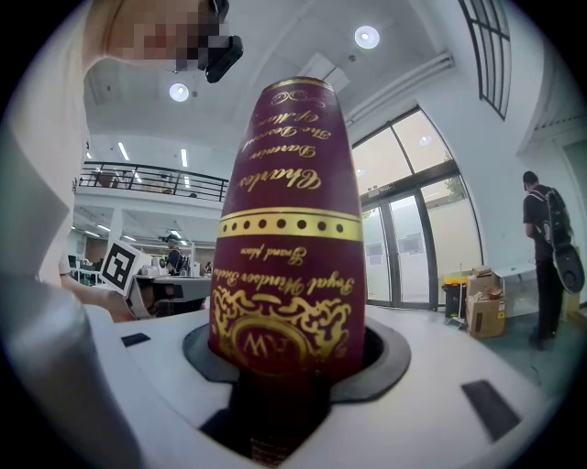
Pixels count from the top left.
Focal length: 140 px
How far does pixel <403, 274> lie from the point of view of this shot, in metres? I'd estimate 2.484 m.
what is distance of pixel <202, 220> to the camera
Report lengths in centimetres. About 354.6 cm.
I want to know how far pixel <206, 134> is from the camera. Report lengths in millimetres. About 3791 mm.
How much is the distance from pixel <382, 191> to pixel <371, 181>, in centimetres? Approximately 54.8 cm.
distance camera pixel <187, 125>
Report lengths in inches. Roughly 132.5 in from the viewpoint.
